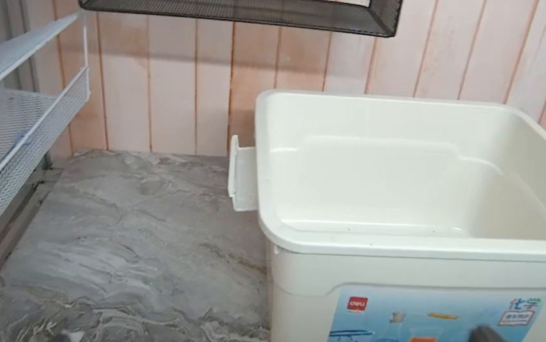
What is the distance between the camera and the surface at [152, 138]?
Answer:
0.674 meters
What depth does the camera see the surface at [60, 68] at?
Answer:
0.607 meters
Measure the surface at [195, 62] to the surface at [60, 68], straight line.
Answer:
0.195 meters
